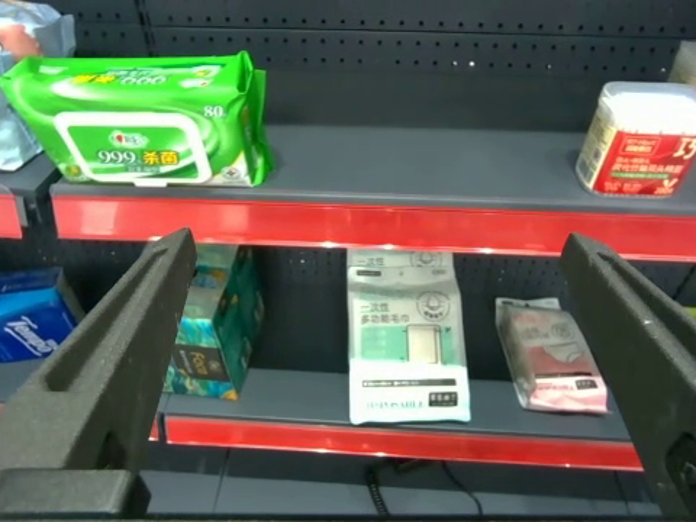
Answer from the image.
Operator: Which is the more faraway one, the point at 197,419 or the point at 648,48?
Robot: the point at 197,419
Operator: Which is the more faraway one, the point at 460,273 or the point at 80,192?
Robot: the point at 460,273
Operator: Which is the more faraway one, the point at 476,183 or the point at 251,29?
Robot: the point at 251,29
